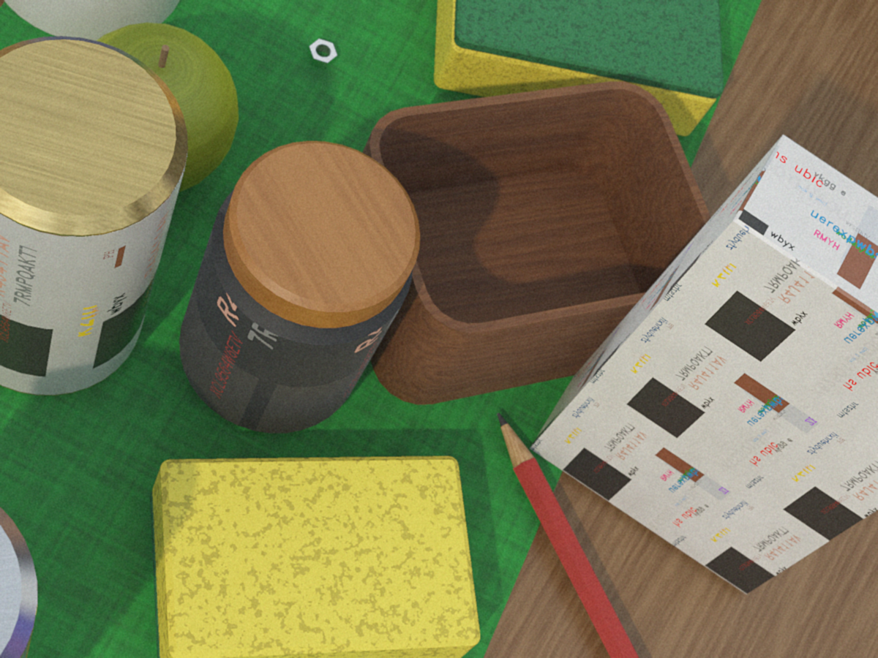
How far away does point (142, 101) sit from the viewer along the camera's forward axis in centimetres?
46.6

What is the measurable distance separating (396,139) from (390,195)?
7.9 cm

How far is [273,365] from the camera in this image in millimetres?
512

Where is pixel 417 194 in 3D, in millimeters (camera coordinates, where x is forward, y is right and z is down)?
(622, -8, -51)

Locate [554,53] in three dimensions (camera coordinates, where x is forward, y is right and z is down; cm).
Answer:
(62.9, 4.5, -10.7)

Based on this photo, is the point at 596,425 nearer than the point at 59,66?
No

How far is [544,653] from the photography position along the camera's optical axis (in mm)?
562

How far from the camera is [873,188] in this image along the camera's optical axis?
694 millimetres

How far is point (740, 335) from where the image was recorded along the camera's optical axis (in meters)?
0.48

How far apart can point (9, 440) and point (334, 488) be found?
0.11 metres

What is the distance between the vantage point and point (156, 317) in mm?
573

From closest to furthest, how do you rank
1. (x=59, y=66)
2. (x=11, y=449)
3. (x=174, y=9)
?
(x=59, y=66)
(x=11, y=449)
(x=174, y=9)

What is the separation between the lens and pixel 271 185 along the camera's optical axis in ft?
1.62

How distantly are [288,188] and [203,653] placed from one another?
0.475ft

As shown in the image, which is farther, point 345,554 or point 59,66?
point 345,554

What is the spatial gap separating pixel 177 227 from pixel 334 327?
0.12 metres

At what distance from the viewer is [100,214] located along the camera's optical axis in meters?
0.45
